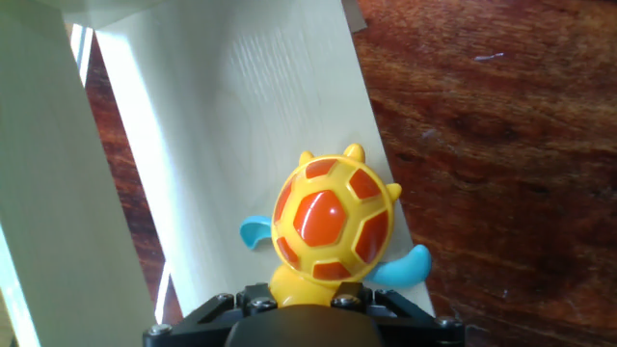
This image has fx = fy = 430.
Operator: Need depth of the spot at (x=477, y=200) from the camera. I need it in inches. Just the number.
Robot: 20
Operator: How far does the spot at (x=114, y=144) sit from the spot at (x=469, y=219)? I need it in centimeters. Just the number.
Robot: 47
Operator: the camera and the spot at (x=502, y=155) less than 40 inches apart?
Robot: Yes.
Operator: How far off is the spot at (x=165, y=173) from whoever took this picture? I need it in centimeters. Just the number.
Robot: 29
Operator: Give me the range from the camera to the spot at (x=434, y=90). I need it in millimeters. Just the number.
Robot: 499
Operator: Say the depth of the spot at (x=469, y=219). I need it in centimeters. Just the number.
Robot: 50
